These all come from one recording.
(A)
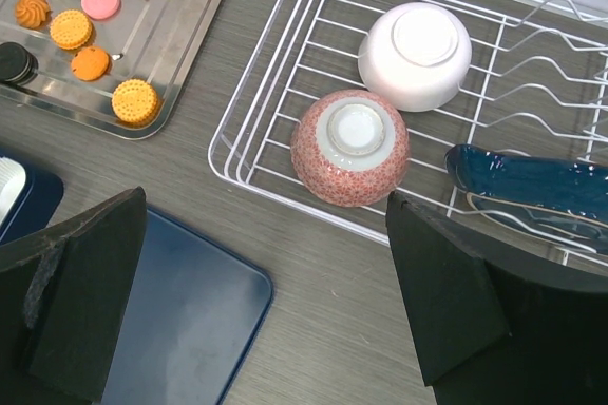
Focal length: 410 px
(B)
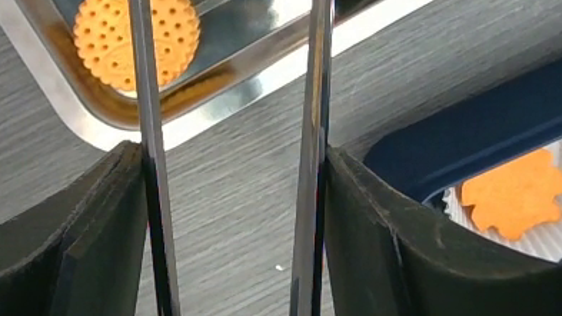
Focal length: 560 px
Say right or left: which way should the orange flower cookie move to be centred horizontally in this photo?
Left.
